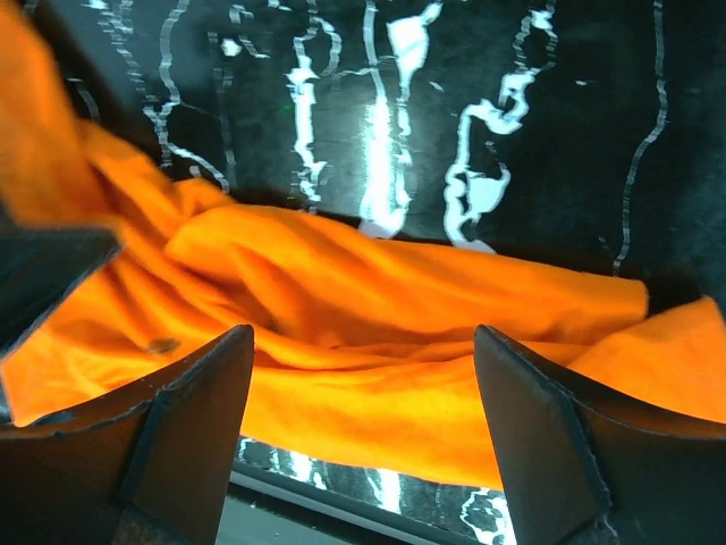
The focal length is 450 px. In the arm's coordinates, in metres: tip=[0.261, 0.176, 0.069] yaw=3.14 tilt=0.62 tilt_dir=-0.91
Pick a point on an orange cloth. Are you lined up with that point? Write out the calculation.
Orange cloth: at (364, 380)
Spot straight below the gripper: (409, 283)
Offset right in the image ≈ -0.013 m
Offset up in the image ≈ -0.039 m
Image right, in the arm's axes = (cos(yaw), sin(yaw)) = (cos(3.14), sin(3.14)) = (-1.000, 0.002)
Image up, in the arm's axes = (-sin(yaw), cos(yaw)) = (-0.002, -1.000)
Move = offset right * image right + offset up * image up = -0.013 * (-1.000, 0.002) + (-0.039) * (-0.002, -1.000) = (0.013, 0.039) m
Goal = tip + move = (0.261, 0.176) + (0.013, 0.039) = (0.274, 0.215) m
Distance to move = sqrt(0.013^2 + 0.039^2) = 0.041 m
Lined up (within 0.02 m)? 0.041 >= 0.02, so no
